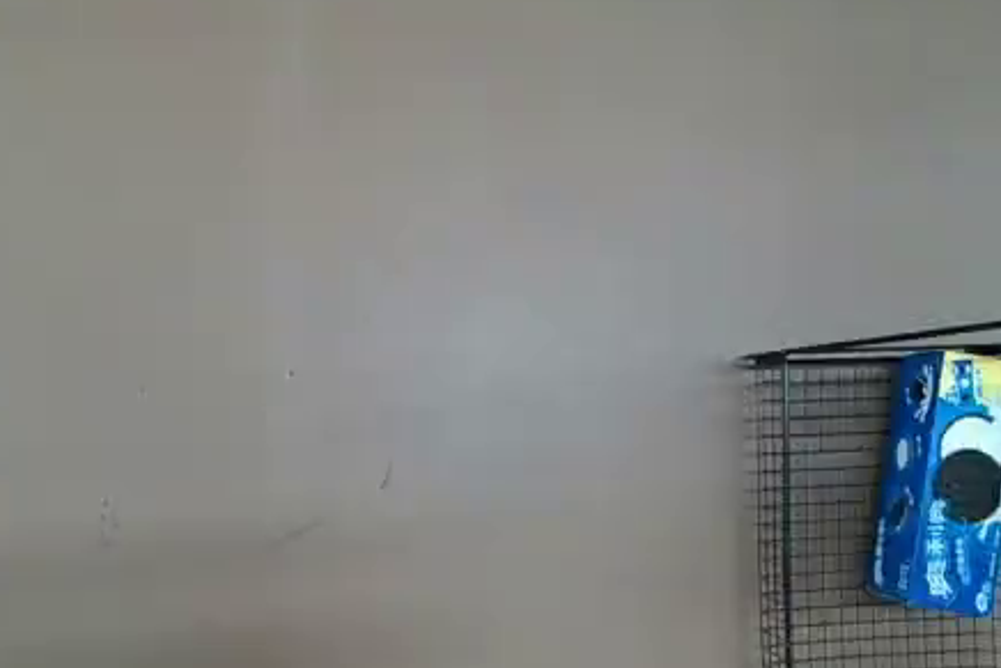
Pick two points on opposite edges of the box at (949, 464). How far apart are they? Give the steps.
True size: about 17.1 cm
Endpoints: (933, 607), (962, 354)
Size in the image = sqrt((962 - 933)^2 + (607 - 354)^2) = 255 px
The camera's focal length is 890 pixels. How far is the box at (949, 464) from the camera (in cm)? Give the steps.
Depth = focal length * true size / size in the image = 890 * 17.1 / 255 = 59.7 cm
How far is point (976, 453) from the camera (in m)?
0.592
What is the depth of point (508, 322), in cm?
63.3
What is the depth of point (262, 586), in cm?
61.6
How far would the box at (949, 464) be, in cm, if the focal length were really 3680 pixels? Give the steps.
Depth = focal length * true size / size in the image = 3680 * 17.1 / 255 = 246.8 cm
